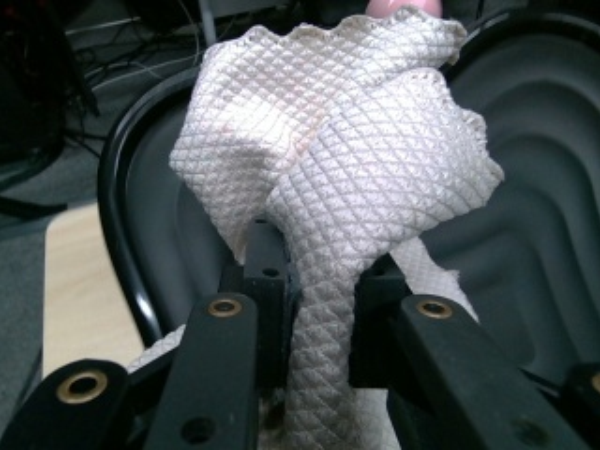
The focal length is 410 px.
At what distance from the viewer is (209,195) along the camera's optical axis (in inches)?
4.35

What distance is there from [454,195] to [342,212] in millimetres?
25

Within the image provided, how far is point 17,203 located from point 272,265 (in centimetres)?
139.4

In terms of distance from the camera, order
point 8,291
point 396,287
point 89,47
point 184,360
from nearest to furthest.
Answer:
point 184,360 < point 396,287 < point 8,291 < point 89,47

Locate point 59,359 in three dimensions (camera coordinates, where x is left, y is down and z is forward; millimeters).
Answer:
(209, 116, 336)

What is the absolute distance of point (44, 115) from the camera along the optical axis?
135.6 cm

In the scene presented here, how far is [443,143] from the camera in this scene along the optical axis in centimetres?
9.0

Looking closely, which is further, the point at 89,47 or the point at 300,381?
the point at 89,47

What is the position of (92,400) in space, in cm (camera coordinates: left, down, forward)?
(2.9, 2.4, 5.4)

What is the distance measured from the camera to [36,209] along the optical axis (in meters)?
1.213

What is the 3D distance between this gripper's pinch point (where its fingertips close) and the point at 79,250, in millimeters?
373

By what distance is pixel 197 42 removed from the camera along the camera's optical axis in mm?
1814

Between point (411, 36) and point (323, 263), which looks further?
point (411, 36)

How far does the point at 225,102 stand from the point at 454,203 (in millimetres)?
62

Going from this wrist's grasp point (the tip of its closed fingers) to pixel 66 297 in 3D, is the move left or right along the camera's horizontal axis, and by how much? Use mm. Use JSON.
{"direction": "left", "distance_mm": 225}

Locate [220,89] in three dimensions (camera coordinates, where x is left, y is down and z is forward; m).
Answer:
(0.021, -0.036, 0.106)

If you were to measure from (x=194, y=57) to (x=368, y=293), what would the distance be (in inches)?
77.24

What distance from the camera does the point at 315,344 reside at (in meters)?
0.082

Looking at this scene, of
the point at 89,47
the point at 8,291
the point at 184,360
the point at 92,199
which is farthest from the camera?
the point at 89,47

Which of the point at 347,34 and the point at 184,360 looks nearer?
the point at 184,360

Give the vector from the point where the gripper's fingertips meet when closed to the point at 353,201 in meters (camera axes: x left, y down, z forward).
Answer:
(-0.010, -0.012, -0.028)

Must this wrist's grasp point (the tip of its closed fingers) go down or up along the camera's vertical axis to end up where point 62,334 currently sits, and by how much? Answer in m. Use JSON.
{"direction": "down", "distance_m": 0.091}

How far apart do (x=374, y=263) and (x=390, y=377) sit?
0.022 metres

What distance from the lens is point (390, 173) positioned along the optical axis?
0.087m

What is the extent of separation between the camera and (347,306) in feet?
0.270

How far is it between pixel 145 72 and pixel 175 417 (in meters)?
1.951

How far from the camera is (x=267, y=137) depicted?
0.102 m
